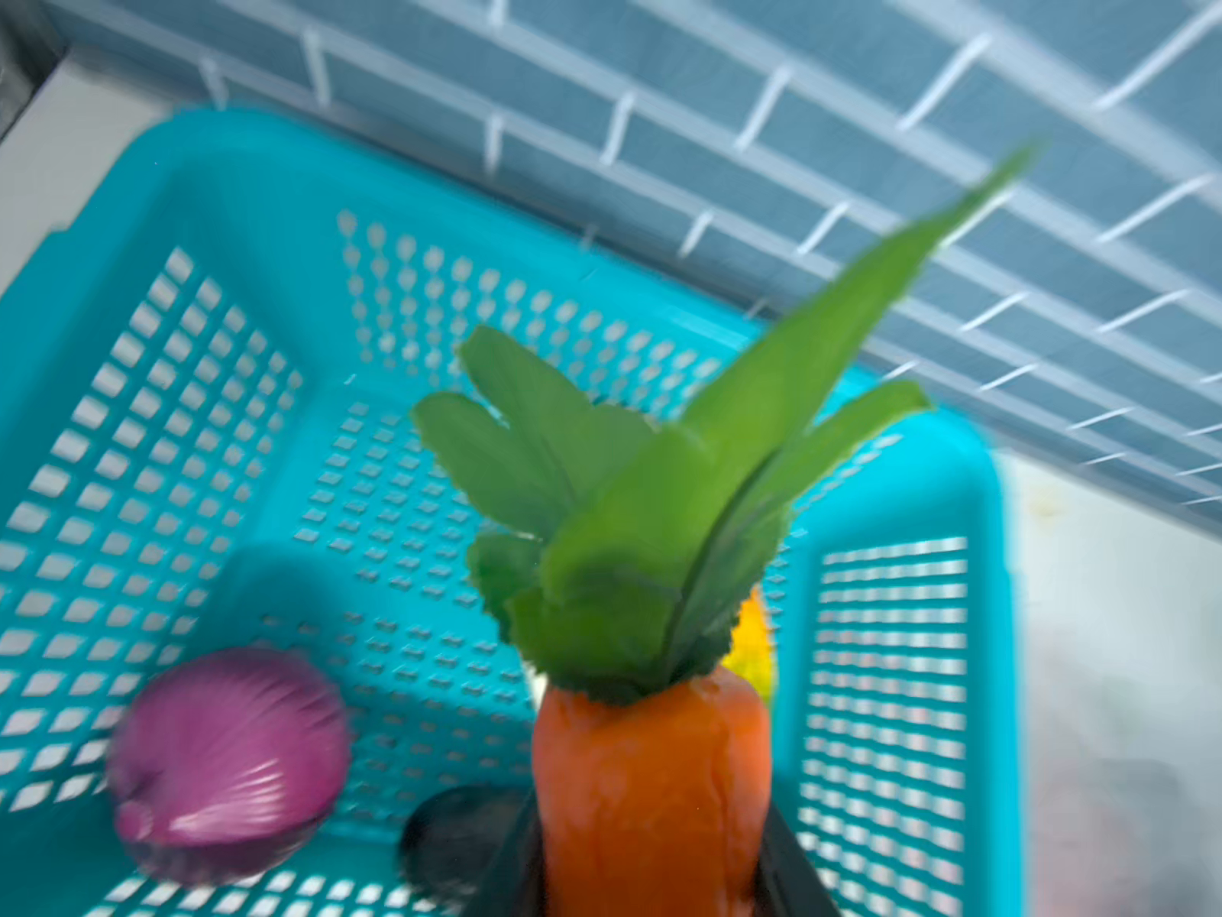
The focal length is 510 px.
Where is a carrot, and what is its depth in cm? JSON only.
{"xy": [654, 772], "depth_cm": 6.5}
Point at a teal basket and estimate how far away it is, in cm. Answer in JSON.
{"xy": [191, 491], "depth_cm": 19.8}
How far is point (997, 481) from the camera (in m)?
0.24
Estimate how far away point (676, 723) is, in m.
0.07
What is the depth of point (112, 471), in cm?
16.9
